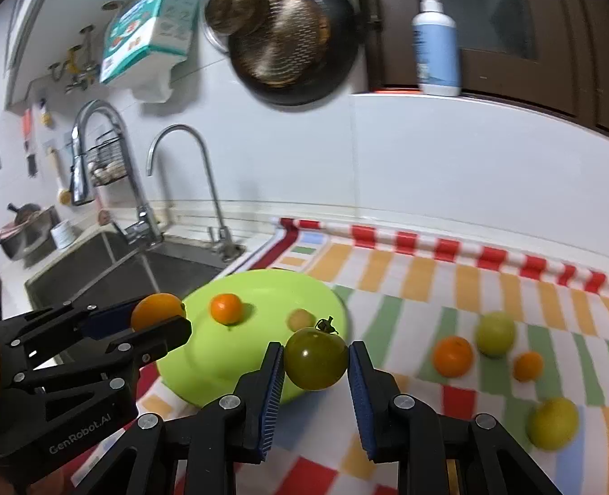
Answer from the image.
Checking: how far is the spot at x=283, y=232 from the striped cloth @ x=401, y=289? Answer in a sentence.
I get 0.259 m.
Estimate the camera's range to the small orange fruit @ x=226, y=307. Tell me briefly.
0.304 m from the camera.
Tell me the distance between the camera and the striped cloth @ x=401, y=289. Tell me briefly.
About 0.350 m.
